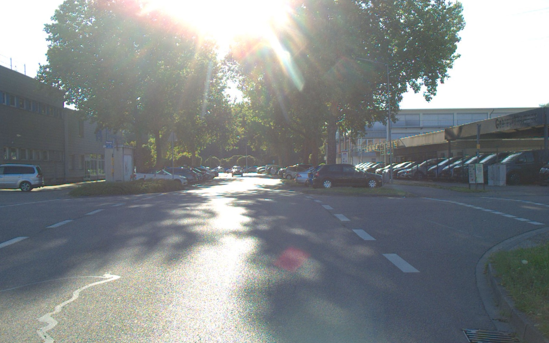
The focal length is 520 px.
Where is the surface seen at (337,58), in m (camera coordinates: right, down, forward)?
(4.24, -7.17, 35.01)

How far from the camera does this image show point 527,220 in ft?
44.7

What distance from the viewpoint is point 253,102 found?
187 feet

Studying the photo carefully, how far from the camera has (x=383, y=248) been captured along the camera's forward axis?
9790 mm

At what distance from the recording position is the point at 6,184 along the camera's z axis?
3457 centimetres

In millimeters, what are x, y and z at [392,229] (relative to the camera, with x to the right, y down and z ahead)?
(2754, 1292, 12225)

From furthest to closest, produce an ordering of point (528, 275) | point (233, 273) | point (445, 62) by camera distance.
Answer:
point (445, 62) > point (233, 273) > point (528, 275)

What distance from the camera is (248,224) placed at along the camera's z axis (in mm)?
12942

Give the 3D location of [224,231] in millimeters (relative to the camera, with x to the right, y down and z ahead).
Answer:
(-1117, 1269, 11624)

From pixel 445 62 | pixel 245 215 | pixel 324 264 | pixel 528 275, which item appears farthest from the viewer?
pixel 445 62

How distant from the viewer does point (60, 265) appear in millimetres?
8398

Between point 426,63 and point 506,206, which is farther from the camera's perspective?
point 426,63

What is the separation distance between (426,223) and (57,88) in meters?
33.0

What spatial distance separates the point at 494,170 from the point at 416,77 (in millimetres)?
10758

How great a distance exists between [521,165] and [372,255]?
24.1 m

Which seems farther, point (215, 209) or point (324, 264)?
point (215, 209)

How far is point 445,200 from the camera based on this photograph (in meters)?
20.1

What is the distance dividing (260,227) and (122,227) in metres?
3.36

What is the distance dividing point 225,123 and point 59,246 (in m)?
69.8

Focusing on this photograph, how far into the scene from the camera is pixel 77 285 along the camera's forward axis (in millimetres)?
6919

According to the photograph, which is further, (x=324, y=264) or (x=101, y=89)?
(x=101, y=89)

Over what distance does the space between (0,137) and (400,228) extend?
1403 inches

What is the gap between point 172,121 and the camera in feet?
177
